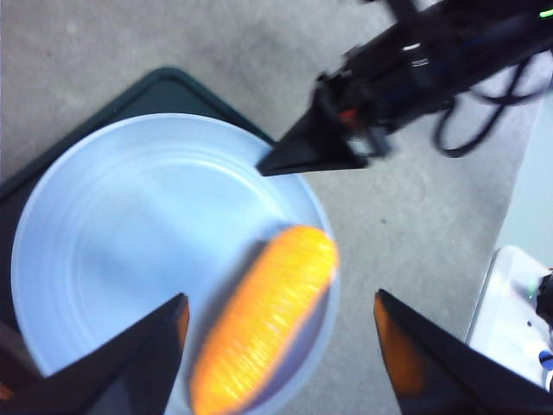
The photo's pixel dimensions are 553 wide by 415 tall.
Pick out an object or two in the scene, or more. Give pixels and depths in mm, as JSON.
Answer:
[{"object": "corn", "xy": [267, 336], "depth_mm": 261}]

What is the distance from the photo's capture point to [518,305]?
42.6 cm

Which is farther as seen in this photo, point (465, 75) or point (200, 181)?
point (200, 181)

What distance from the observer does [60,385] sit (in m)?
0.074

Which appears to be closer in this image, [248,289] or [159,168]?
[248,289]

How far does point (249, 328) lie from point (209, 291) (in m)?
0.044

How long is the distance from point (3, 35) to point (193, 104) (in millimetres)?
191

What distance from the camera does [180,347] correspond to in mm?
113

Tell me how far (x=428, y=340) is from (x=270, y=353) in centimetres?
18.9

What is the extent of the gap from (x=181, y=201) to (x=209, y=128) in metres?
0.065

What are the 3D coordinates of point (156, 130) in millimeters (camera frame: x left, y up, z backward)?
(97, 60, -303)

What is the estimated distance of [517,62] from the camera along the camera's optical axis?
22.9cm

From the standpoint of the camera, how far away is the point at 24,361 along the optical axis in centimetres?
24.1

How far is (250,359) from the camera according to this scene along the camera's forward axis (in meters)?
0.250

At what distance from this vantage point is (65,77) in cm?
38.0

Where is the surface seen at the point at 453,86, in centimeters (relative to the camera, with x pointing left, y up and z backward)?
(-10.2, 7.3, -23.6)

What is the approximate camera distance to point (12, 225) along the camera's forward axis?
285 mm

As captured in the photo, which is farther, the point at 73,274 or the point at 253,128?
the point at 253,128
